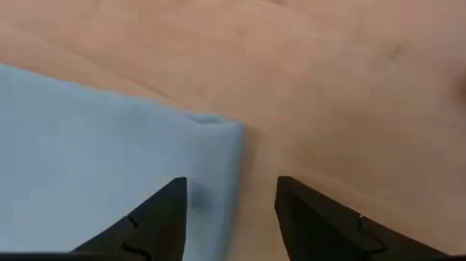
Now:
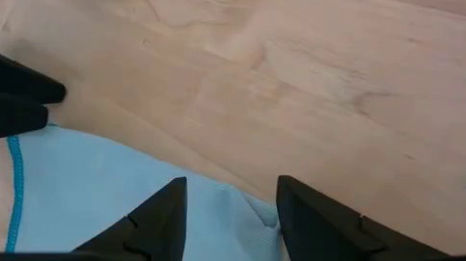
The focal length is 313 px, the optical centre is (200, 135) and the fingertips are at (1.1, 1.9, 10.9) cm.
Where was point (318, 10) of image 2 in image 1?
out of view
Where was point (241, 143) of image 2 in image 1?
[153, 52]
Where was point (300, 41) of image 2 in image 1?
out of view
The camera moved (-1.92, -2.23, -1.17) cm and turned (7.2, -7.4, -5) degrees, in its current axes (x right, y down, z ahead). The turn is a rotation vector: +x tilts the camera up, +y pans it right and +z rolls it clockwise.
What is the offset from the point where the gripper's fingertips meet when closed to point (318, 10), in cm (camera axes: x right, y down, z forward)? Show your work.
Same point in image 1: out of view, so can't triangulate
Estimated depth ≈ 14.0 cm
Right of the camera = (x - centre x) · depth / focal length = (318 - 200) · 14.0 / 313 = 5.3 cm
Down from the camera = (y - centre y) · depth / focal length = (10 - 135) · 14.0 / 313 = -5.6 cm
Offset = (right, down, depth) - fingertips = (5.3, -5.6, 14.0) - (1.1, 1.9, 10.9) = (4.2, -7.5, 3.1) cm
Between the fingers? no
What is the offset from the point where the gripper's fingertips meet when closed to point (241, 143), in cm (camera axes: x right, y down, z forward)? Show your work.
Same point in image 1: (153, 52)
Lens distortion: small
Without the rotation = (153, 52) rotated by (-7.2, 7.4, 5) degrees = (200, 92)
Parallax in y = 92 - 143 = -51 px
Pixels from centre = 92 - 135 = -43 px
Depth = (focal length · move down - pixels from centre · move ahead) / parallax = (313 · (-2.23) - (-43) · (-1.17)) / (-51) = (-697.99 - 50.31) / (-51) = -748.3 / (-51) = 14.7 cm
Right of the camera = (x - centre x) · depth / focal length = (241 - 200) · 14.7 / 313 = 1.9 cm
Down from the camera = (y - centre y) · depth / focal length = (143 - 135) · 14.7 / 313 = 0.4 cm
Offset = (right, down, depth) - fingertips = (1.9, 0.4, 14.7) - (1.1, 1.9, 10.9) = (0.8, -1.5, 3.8) cm
Between the fingers? no
